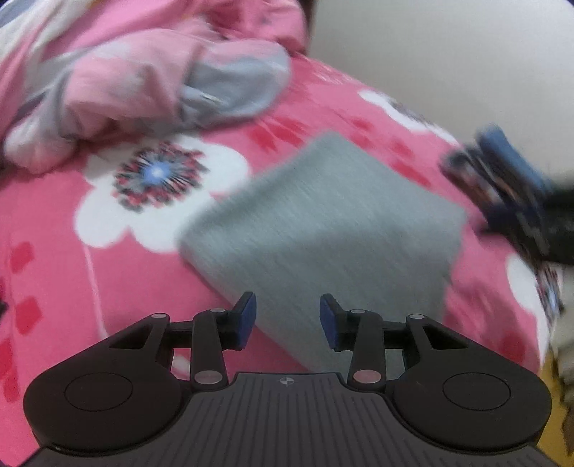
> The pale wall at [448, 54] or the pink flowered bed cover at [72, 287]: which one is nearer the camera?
pink flowered bed cover
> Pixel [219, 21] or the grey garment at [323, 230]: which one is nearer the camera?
grey garment at [323, 230]
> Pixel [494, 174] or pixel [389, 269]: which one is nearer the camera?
pixel [389, 269]
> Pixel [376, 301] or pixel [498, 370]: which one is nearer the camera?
pixel [498, 370]
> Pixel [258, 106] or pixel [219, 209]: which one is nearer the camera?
pixel [219, 209]
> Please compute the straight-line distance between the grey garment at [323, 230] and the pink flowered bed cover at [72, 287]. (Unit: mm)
258
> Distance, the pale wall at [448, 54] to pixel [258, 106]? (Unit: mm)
1116
